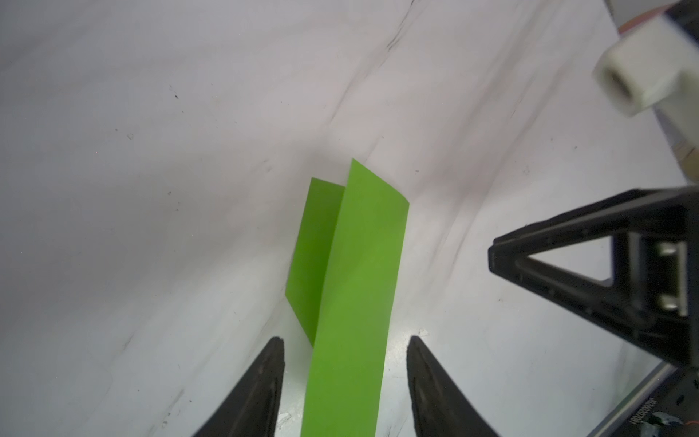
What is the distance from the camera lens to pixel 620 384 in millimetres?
273

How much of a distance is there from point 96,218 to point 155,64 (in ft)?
0.412

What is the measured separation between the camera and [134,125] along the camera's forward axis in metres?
0.196

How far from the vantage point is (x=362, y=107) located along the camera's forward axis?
243 mm

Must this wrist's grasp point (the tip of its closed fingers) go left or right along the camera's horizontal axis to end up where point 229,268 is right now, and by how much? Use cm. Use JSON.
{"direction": "left", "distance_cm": 9.3}

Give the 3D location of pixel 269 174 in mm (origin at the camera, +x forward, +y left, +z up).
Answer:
(215, 67, 31)

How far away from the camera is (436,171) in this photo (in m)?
0.253

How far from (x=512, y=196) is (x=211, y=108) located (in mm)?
314

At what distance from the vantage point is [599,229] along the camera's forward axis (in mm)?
116

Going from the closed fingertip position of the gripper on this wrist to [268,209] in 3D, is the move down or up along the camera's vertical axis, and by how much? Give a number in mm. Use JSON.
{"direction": "up", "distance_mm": 53}

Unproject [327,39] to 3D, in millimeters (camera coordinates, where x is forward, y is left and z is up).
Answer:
(244, 18, 161)

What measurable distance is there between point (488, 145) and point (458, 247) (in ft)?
0.378

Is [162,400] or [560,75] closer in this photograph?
[162,400]

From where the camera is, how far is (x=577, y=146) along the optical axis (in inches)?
11.95

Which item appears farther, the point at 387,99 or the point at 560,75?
the point at 560,75

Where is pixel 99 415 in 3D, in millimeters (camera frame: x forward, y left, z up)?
(169, 170, -132)

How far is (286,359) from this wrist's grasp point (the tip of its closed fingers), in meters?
0.132

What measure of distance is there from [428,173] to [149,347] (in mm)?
274

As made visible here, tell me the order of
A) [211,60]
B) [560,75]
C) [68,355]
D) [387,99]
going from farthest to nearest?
[560,75] > [387,99] > [211,60] > [68,355]

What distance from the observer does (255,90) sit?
221mm

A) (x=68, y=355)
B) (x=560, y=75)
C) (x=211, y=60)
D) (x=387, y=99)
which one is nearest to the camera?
(x=68, y=355)

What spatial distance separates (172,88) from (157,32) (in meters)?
0.049

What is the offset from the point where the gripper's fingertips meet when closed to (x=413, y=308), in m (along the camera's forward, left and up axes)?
(0.136, -0.064, -0.034)

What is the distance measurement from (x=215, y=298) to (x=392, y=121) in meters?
0.220

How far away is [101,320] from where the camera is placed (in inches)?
6.93

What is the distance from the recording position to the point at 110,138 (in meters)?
0.191

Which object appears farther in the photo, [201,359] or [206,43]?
[206,43]
